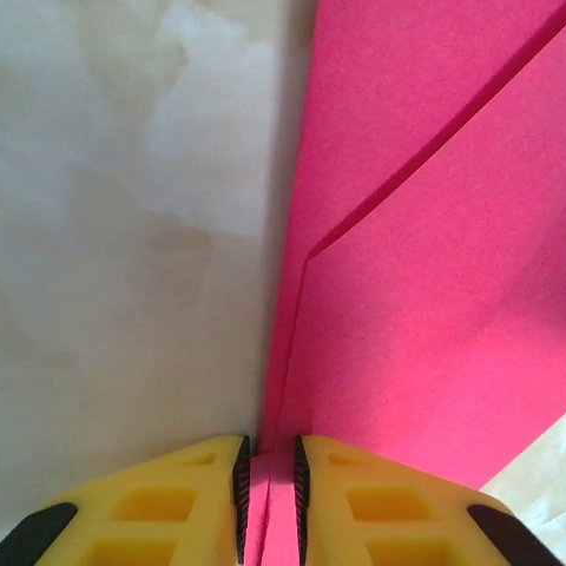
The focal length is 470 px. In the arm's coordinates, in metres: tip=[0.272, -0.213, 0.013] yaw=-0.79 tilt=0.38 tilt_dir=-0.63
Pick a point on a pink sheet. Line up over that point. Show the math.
Pink sheet: at (472, 212)
Going straight down, the gripper lands at: (273, 456)
Error right in the picture: about 0.039 m
Error up in the picture: about 0.047 m
Picture right, in the arm's axes = (cos(yaw), sin(yaw)) = (cos(-0.79), sin(-0.79)) = (0.704, -0.710)
Picture up, in the arm's axes = (-sin(yaw), cos(yaw)) = (0.710, 0.704)
Move = error right * picture right + error up * picture up = 0.039 * (0.704, -0.710) + 0.047 * (0.710, 0.704) = (0.061, 0.005) m
Goal = tip + move = (0.272, -0.213) + (0.061, 0.005) = (0.333, -0.208) m
Length of the move = sqrt(0.061^2 + 0.005^2) = 0.061 m
Lined up to begin with (within 0.02 m)? 0.061 >= 0.02, so no
